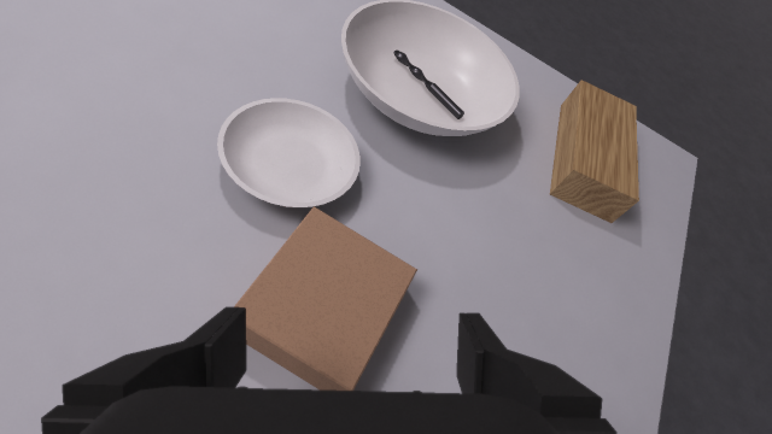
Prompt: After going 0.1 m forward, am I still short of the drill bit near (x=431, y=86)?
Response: yes

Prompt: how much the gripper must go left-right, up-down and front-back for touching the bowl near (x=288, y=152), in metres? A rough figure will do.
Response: left: 0.05 m, up: 0.06 m and forward: 0.14 m

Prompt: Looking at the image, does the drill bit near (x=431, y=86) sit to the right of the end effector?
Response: yes

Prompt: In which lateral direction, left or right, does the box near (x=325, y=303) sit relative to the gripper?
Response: left

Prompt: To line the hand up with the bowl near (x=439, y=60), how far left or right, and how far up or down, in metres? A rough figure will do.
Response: right: 0.05 m and up: 0.13 m

